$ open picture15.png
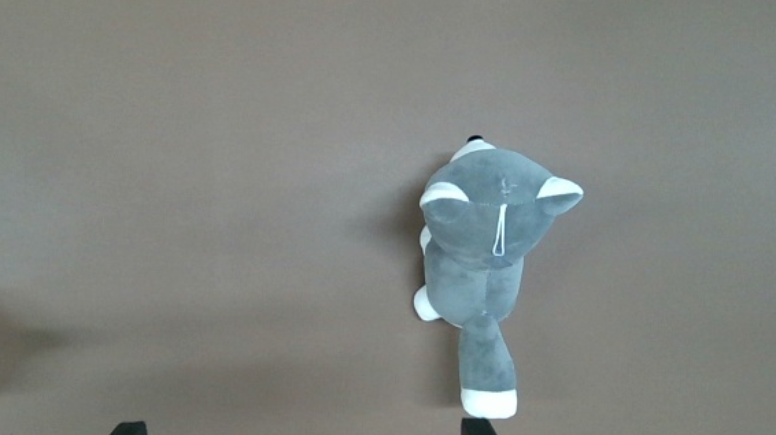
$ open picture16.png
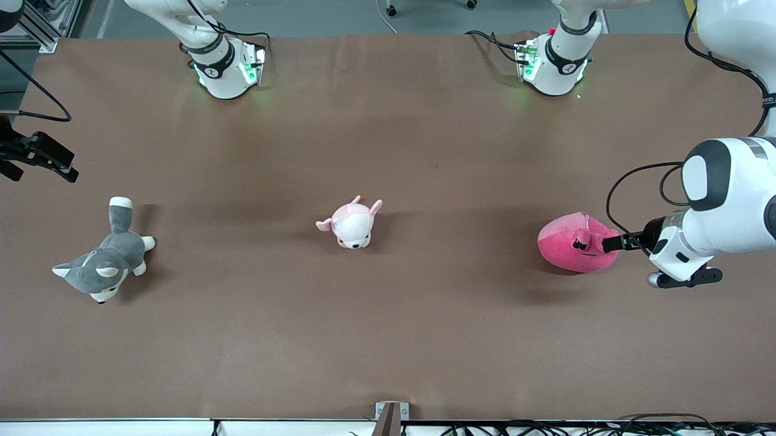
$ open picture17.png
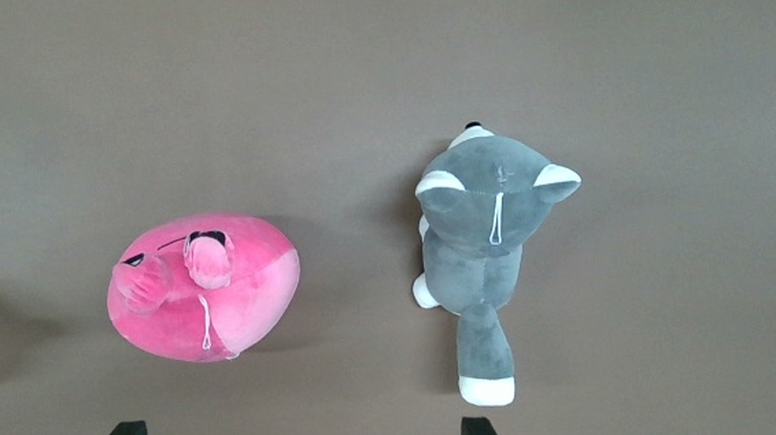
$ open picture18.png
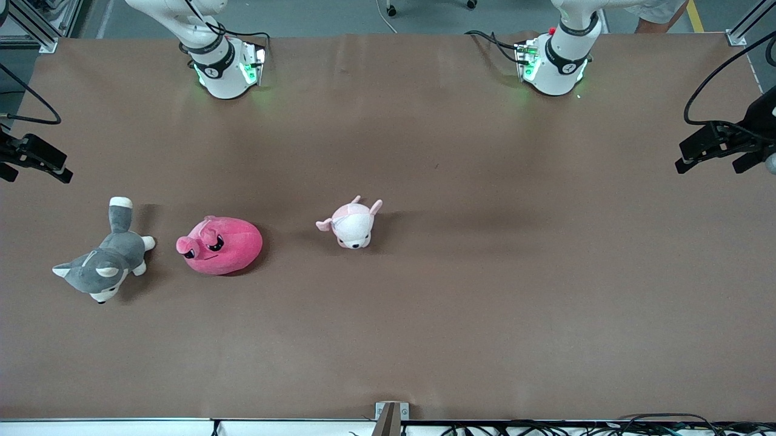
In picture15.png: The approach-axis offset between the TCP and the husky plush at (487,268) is 0.333 m.
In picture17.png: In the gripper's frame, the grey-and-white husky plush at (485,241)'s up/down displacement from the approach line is 0.019 m up.
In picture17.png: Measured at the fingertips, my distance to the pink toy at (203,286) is 0.292 m.
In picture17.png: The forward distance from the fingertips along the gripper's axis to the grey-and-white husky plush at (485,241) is 0.313 m.
